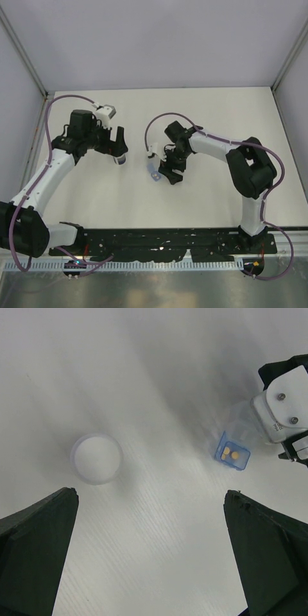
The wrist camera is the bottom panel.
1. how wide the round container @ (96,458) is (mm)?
~43 mm.
